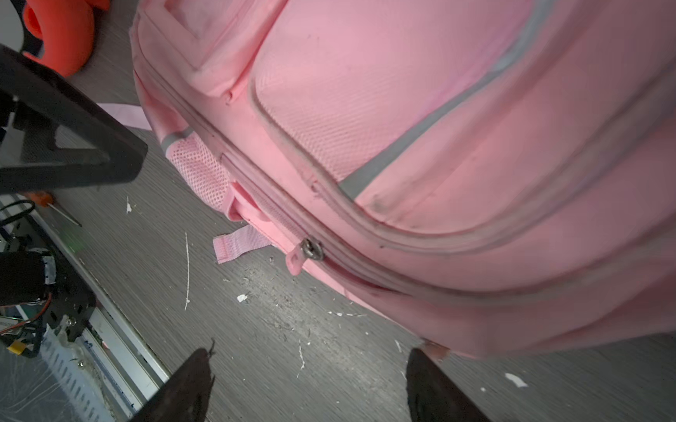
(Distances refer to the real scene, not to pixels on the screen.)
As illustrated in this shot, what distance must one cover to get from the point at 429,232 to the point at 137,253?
1.110 ft

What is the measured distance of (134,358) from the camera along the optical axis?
28.5 centimetres

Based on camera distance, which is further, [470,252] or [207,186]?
[207,186]

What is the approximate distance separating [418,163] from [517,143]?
3.5cm

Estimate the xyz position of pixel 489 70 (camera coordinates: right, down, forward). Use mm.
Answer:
(55, -48, 101)

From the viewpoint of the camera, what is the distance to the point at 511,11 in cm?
10.1

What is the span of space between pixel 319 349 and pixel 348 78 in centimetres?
20.5

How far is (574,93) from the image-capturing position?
98 millimetres

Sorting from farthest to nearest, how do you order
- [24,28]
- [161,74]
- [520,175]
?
[24,28] → [161,74] → [520,175]

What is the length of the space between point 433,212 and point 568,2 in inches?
3.03

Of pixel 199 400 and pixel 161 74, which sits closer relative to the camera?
pixel 199 400

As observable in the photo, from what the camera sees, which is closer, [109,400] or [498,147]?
[498,147]

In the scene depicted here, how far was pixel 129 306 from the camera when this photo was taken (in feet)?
0.964

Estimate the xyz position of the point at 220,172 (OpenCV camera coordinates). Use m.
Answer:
(-0.086, -0.026, 0.182)

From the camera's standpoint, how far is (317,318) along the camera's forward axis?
0.768 ft

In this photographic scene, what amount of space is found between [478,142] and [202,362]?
4.86 inches

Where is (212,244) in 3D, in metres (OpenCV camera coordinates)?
(-0.135, 0.033, 0.268)

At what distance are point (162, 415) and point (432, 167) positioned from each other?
0.113 m

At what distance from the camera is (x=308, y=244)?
0.443 ft

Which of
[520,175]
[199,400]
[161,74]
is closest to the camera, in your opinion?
[199,400]

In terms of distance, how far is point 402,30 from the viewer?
11.3 centimetres

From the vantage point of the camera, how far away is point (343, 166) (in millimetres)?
122

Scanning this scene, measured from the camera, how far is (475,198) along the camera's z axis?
109mm
